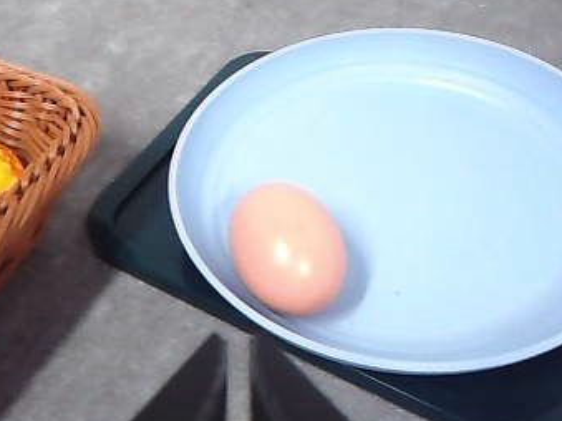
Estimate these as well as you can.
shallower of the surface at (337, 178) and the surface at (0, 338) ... The surface at (0, 338).
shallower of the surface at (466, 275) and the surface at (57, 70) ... The surface at (466, 275).
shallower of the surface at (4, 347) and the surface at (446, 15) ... The surface at (4, 347).
